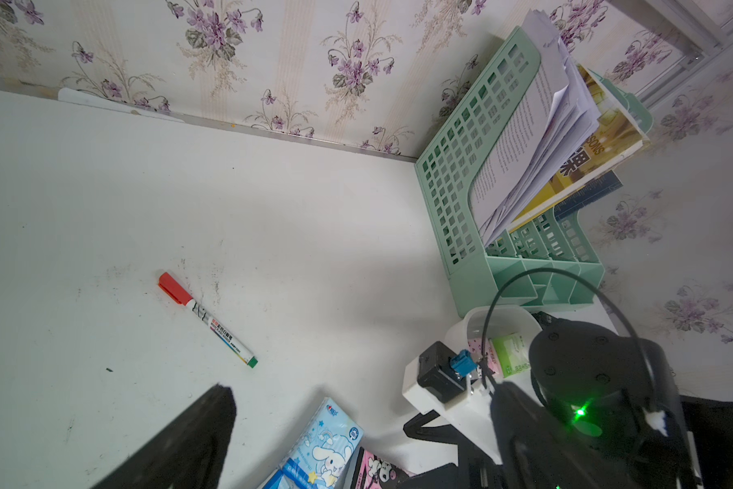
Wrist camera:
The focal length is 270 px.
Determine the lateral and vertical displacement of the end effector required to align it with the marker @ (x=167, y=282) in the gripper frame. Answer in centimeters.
The alignment correction needed for the marker @ (x=167, y=282) in the gripper's own frame is 22.2 centimeters left and 9.1 centimeters down.
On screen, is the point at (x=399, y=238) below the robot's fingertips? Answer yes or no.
No.
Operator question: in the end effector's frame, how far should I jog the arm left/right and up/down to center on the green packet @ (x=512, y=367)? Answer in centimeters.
It's 21.8 centimeters right and 25.1 centimeters down in the gripper's frame.
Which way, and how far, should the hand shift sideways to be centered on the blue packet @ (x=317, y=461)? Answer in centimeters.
Something like 4.8 centimeters left.
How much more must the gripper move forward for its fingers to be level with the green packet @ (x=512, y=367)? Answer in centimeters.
I'd say 22.0 centimeters.
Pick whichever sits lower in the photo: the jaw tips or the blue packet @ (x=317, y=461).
The blue packet @ (x=317, y=461) is lower in the photo.
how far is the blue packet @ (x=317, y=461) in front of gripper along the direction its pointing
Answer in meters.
0.089 meters.
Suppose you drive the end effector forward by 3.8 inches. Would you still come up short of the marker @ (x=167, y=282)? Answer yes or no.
Yes
